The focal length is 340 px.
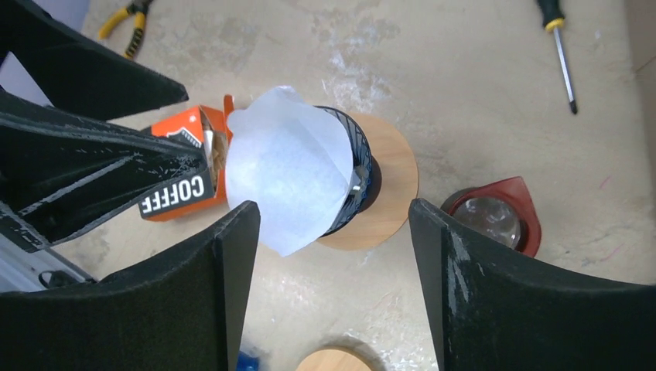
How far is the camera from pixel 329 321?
43.3 cm

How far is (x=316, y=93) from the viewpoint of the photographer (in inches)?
18.28

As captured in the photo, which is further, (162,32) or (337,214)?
(162,32)

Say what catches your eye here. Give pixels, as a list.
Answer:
- dripper (357, 166)

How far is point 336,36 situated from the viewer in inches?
18.16

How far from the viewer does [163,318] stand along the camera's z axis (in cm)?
6.7

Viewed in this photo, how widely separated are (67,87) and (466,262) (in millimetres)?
242

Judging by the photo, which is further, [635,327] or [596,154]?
[596,154]

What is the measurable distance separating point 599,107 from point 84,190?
457mm

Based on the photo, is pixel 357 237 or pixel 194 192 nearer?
pixel 357 237

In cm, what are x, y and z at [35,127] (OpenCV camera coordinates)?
(-11.9, -2.5, 13.2)

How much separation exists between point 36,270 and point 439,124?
736mm

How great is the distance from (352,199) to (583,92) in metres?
0.32

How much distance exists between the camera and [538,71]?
0.38m

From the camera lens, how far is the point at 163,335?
0.07 m

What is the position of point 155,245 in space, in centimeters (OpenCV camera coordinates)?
(-28.7, 8.8, 53.6)

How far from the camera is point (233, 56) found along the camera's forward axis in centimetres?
51.5

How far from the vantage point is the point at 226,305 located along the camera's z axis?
10.0 cm
